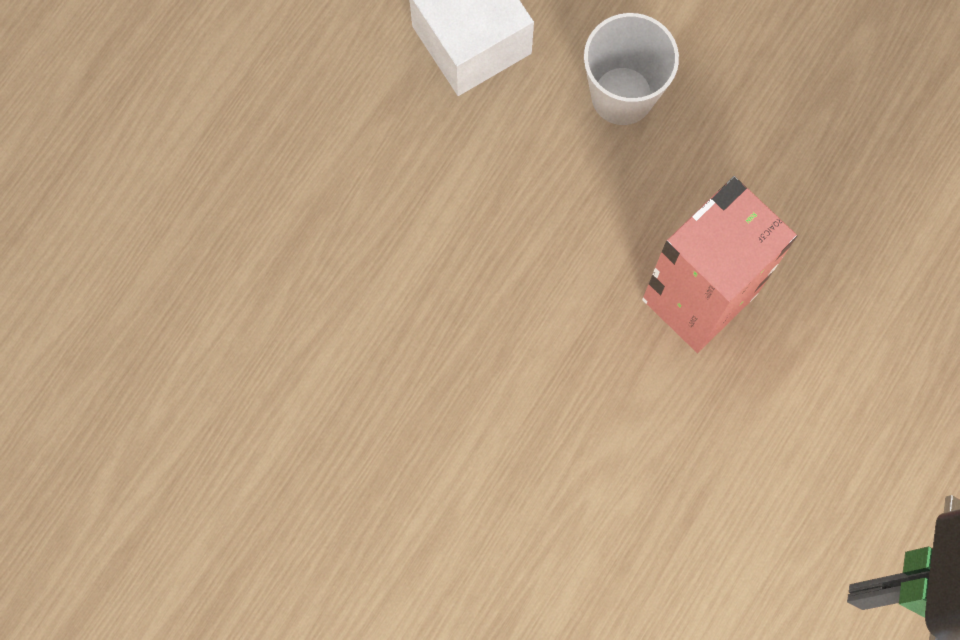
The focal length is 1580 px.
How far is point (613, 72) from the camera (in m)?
1.368
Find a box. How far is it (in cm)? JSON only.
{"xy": [717, 263], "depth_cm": 114.7}
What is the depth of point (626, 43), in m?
1.332
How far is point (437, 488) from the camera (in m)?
1.291
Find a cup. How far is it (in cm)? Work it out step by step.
Position in the image: (629, 66)
Edges: (623, 14), (643, 117)
Size in the image = √((643 − 623)² + (117 − 14)²) = 105 px
True size ≈ 8.7 cm
Distance from the camera = focal length × true size / size in the image = 1580 × 8.7 / 105 = 130.9 cm
